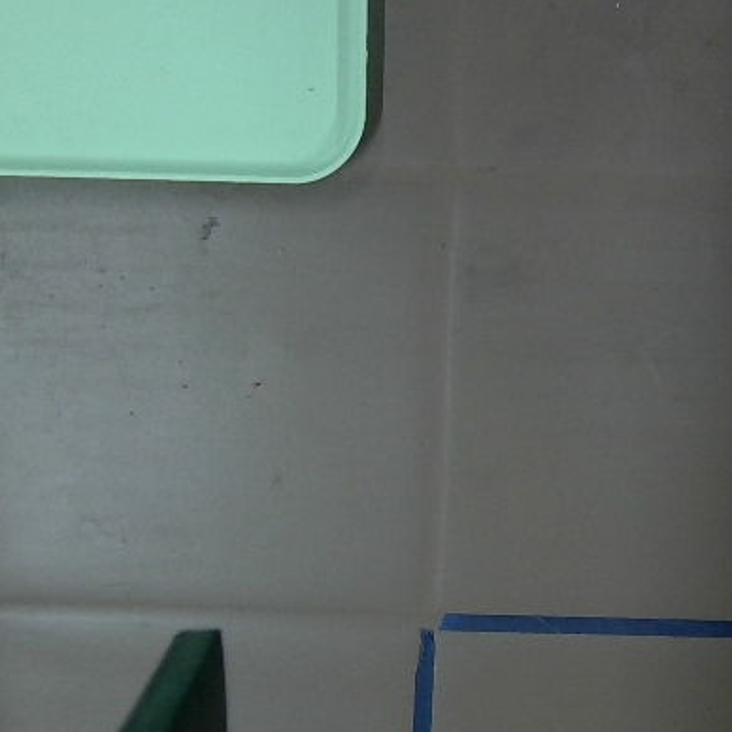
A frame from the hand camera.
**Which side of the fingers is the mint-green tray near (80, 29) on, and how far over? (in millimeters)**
left: 174 millimeters

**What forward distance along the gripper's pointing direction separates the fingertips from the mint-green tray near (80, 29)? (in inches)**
10.6 inches

